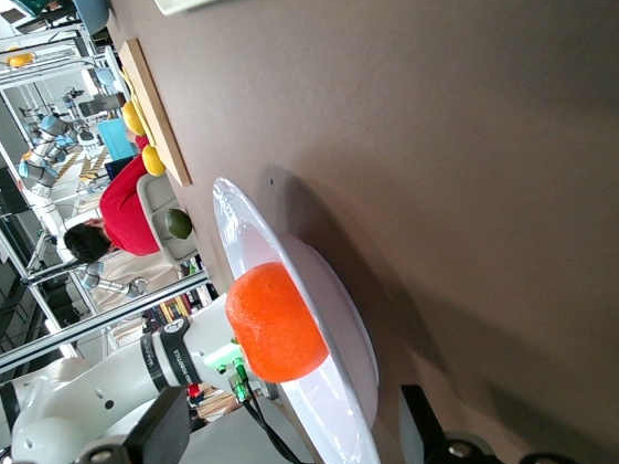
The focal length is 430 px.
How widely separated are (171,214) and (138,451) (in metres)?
1.101

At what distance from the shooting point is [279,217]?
11.81 inches

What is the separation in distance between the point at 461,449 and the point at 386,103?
10.1 centimetres

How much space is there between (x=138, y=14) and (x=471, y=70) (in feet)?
1.886

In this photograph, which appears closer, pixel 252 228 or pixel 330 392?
pixel 252 228

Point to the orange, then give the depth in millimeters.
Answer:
(276, 323), 233 millimeters

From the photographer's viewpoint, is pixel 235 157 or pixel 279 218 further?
pixel 235 157

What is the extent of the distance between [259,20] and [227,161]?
0.655ft

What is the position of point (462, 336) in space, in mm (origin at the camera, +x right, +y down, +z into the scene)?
(53, 36, 145)

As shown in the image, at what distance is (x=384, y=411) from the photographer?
253 millimetres

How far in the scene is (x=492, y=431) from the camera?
15.0 cm

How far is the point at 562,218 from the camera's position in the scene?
0.092 meters

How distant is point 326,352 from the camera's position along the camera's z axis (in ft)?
0.797

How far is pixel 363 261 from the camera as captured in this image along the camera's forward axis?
19.8cm

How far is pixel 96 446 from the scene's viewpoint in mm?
111

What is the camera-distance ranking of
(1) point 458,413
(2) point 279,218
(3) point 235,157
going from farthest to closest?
(3) point 235,157 > (2) point 279,218 > (1) point 458,413

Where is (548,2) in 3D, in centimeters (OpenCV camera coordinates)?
(4.4, -4.2, 7.7)

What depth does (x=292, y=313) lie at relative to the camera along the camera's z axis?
0.231 m
